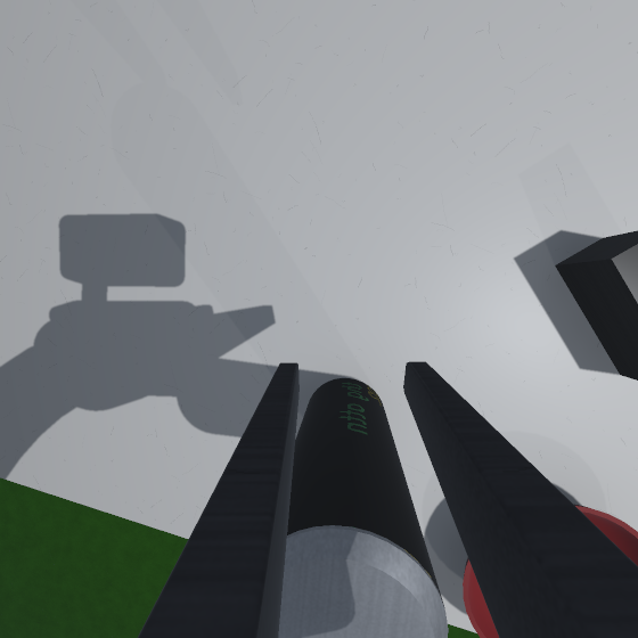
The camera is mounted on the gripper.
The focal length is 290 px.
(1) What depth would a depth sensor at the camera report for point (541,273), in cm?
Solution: ~18.3 cm.
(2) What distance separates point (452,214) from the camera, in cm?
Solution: ~18.4 cm.
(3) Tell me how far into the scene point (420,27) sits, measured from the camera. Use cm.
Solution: ~17.6 cm.
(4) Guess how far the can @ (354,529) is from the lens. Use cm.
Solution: ~7.3 cm.
